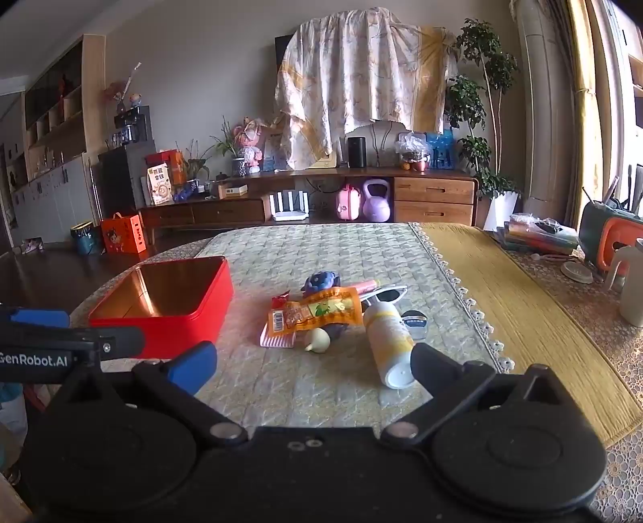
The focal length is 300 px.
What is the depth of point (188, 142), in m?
2.174
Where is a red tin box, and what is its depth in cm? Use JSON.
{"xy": [177, 302], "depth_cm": 48.1}
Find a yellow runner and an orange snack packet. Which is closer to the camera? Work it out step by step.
Yellow runner: at (537, 331), depth ≈ 32.9 cm
Orange snack packet: at (336, 304), depth ≈ 38.4 cm
Depths: 32.9 < 38.4
Closer to the camera: yellow runner
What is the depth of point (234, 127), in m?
2.038
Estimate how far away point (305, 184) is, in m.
2.079
